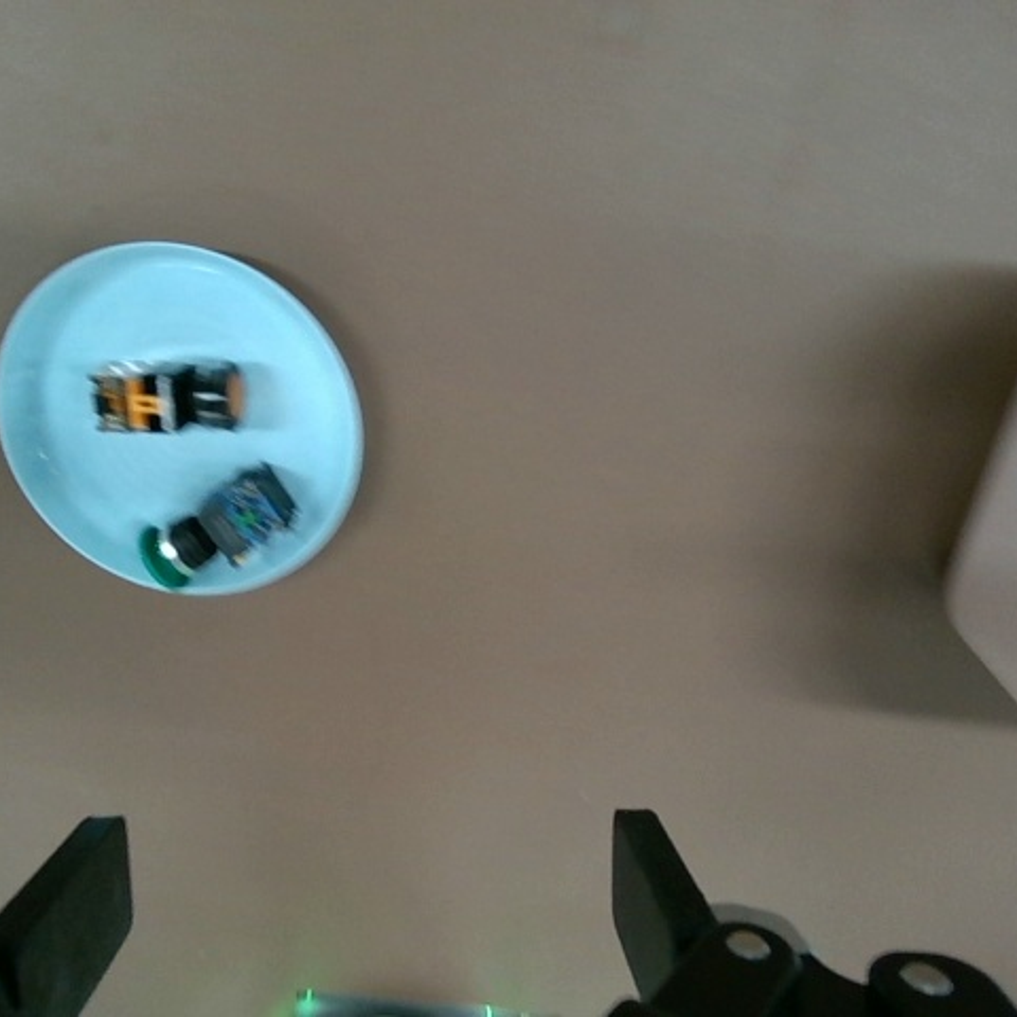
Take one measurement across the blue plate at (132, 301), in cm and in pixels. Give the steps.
Real span ≈ 18.9 cm
Opposite edges: (8, 332), (349, 503)
Span in the image = √((349 - 8)² + (503 - 332)²) = 381 px
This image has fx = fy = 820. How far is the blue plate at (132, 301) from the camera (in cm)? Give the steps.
Distance from the camera = focal length · real span / span in the image = 820 · 18.9 / 381 = 40.7 cm
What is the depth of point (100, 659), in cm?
49.6
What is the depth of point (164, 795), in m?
0.535
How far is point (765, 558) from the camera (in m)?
0.452
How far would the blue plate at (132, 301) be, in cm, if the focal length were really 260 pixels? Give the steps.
Distance from the camera = focal length · real span / span in the image = 260 · 18.9 / 381 = 12.9 cm
